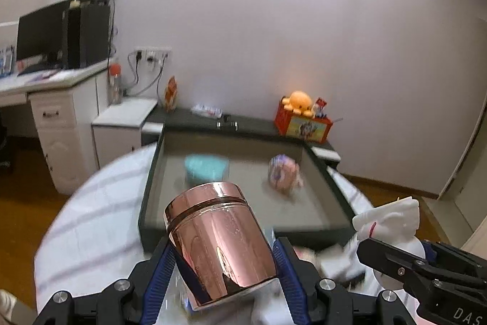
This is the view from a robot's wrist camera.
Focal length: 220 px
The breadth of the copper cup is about 4.3 centimetres.
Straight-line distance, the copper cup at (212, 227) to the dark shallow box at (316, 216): 27.9 centimetres.
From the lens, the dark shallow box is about 33.3 centimetres away.
